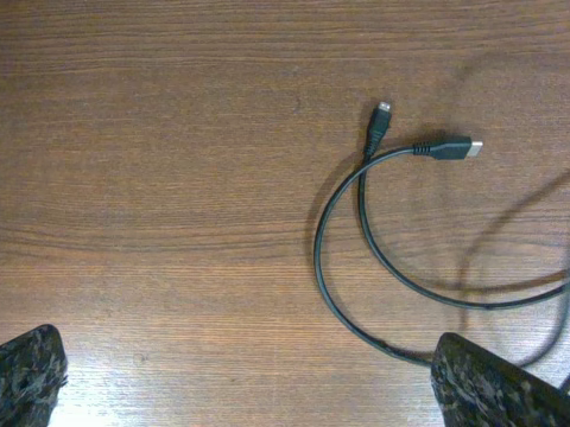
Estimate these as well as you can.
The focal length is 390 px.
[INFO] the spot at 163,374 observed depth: 338 mm.
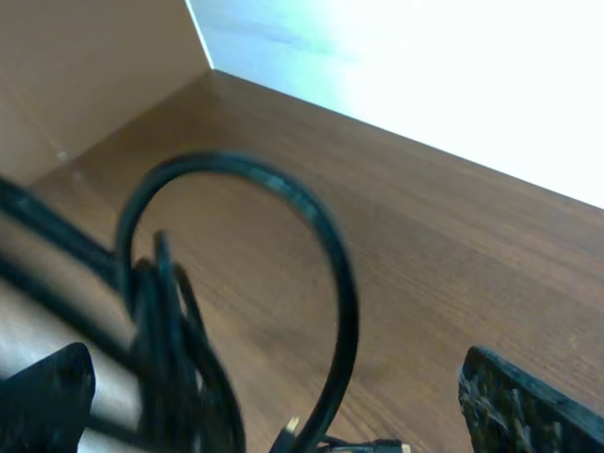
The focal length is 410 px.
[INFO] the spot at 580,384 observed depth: 415 mm.
